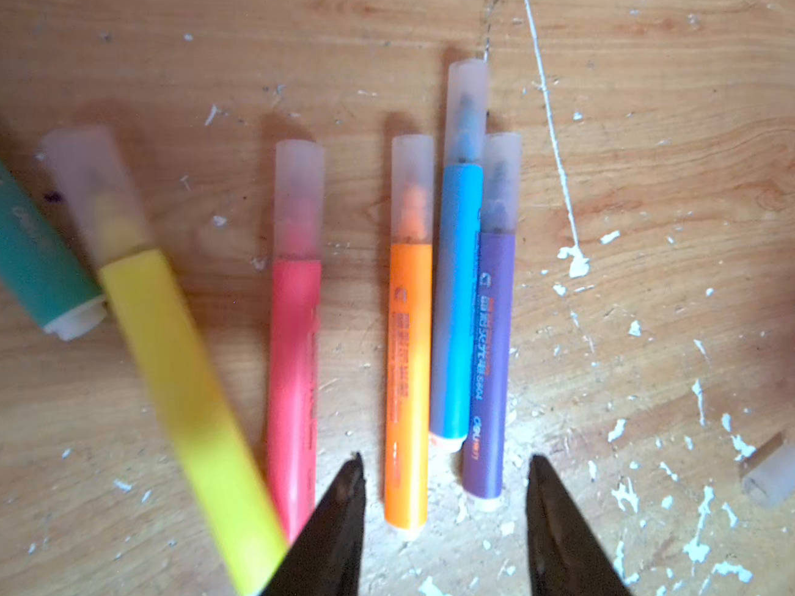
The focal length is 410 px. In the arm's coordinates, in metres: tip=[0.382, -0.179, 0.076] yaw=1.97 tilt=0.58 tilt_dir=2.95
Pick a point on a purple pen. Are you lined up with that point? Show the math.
Purple pen: at (483, 449)
Spot straight below the gripper: (383, 404)
Error right in the image ≈ 0.038 m
Error up in the image ≈ -0.019 m
Image right, in the arm's axes = (cos(yaw), sin(yaw)) = (cos(1.97), sin(1.97)) = (-0.389, 0.921)
Image up, in the arm's axes = (-sin(yaw), cos(yaw)) = (-0.921, -0.389)
Move = error right × image right + error up × image up = 0.038 × (-0.389, 0.921) + (-0.019) × (-0.921, -0.389) = (0.003, 0.042) m
Goal = tip + move = (0.382, -0.179) + (0.003, 0.042) = (0.385, -0.137) m
Length of the move = √(0.003² + 0.042²) = 0.042 m
Lined up (within 0.02 m)? 0.042 ≥ 0.02, so no
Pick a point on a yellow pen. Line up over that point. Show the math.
Yellow pen: at (84, 161)
Spot straight below the gripper: (383, 404)
Error right in the image ≈ -0.088 m
Error up in the image ≈ 0.075 m
Image right, in the arm's axes = (cos(yaw), sin(yaw)) = (cos(1.97), sin(1.97)) = (-0.389, 0.921)
Image up, in the arm's axes = (-sin(yaw), cos(yaw)) = (-0.921, -0.389)
Move = error right × image right + error up × image up = -0.088 × (-0.389, 0.921) + 0.075 × (-0.921, -0.389) = (-0.035, -0.110) m
Goal = tip + move = (0.382, -0.179) + (-0.035, -0.110) = (0.347, -0.289) m
Length of the move = √((-0.035)² + (-0.110)²) = 0.115 m
Already lined up (within 0.02 m)? 0.115 ≥ 0.02, so no
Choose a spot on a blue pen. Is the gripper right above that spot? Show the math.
Blue pen: at (462, 179)
Spot straight below the gripper: (383, 404)
Error right in the image ≈ 0.028 m
Error up in the image ≈ 0.074 m
Image right, in the arm's axes = (cos(yaw), sin(yaw)) = (cos(1.97), sin(1.97)) = (-0.389, 0.921)
Image up, in the arm's axes = (-sin(yaw), cos(yaw)) = (-0.921, -0.389)
Move = error right × image right + error up × image up = 0.028 × (-0.389, 0.921) + 0.074 × (-0.921, -0.389) = (-0.079, -0.003) m
Goal = tip + move = (0.382, -0.179) + (-0.079, -0.003) = (0.303, -0.182) m
Length of the move = √((-0.079)² + (-0.003)²) = 0.079 m
Lined up (within 0.02 m)? 0.079 ≥ 0.02, so no
